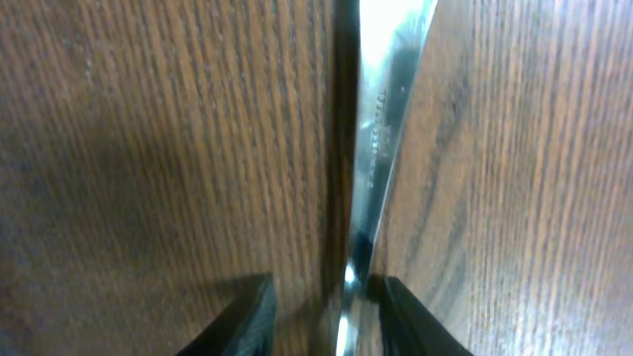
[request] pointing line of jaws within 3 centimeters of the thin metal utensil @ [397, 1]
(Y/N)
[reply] N
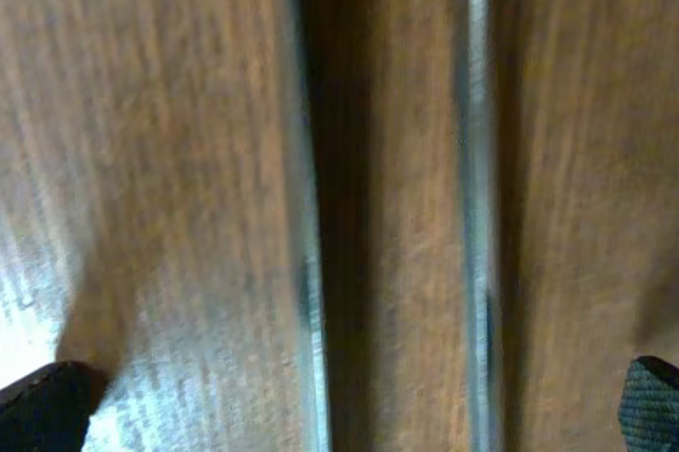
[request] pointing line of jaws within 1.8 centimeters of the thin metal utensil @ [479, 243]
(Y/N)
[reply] N
